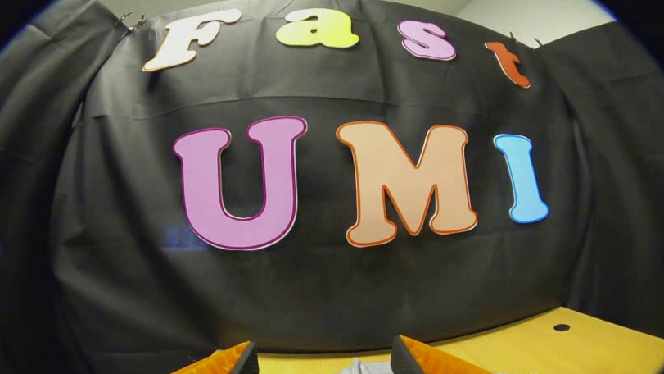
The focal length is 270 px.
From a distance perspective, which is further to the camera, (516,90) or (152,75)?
(516,90)

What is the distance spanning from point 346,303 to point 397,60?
751mm

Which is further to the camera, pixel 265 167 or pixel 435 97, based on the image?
pixel 435 97

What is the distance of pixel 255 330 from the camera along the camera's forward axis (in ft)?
1.65

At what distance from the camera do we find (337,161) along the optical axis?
57.7 cm

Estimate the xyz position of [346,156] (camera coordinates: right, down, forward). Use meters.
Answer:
(0.033, -0.079, 0.582)

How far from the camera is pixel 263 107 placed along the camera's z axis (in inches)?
23.30

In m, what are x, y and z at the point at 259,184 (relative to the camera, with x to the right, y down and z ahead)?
(-0.155, -0.008, 0.553)

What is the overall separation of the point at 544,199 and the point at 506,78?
0.50 meters

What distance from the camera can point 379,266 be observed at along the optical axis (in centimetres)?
55.3

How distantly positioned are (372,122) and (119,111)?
2.252 ft

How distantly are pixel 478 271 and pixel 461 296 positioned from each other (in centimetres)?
8.1

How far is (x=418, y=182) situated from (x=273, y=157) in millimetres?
328

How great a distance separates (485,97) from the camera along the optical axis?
0.68m

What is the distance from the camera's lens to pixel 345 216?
1.823ft

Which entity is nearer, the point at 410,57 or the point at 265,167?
the point at 265,167

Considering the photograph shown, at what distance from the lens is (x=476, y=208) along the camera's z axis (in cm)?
58.2

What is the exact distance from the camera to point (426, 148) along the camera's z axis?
60.1cm

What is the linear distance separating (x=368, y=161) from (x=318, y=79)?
0.28 m

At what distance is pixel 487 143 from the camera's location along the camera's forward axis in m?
0.63

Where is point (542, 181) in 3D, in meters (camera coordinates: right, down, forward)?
(0.614, -0.049, 0.589)
